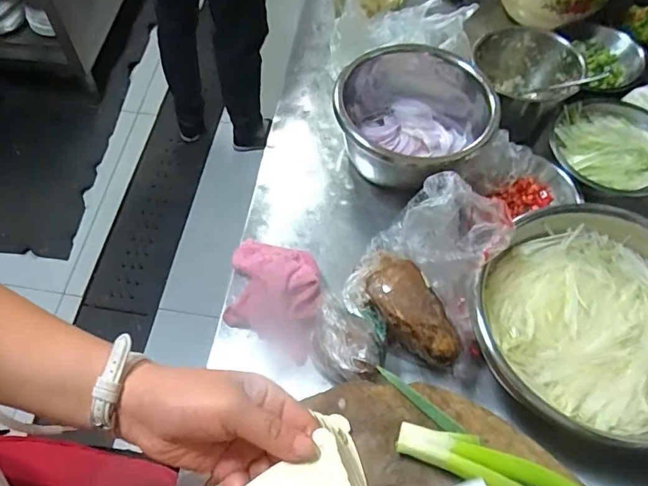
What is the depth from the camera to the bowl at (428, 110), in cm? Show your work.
Edges: (333, 113), (500, 113)
Actual size across the view ~ 23.5 cm
Apparent size = 500 - 333 = 167 px
Focal length ~ 480 px
Depth = focal length * actual size / apparent size = 480 * 23.5 / 167 = 67.5 cm
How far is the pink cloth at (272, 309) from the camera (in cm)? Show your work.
Edges: (307, 251), (284, 354)
Actual size across the view ~ 13.3 cm
Apparent size = sqrt((307 - 284)**2 + (354 - 251)**2) = 106 px
Depth = focal length * actual size / apparent size = 480 * 13.3 / 106 = 60.2 cm
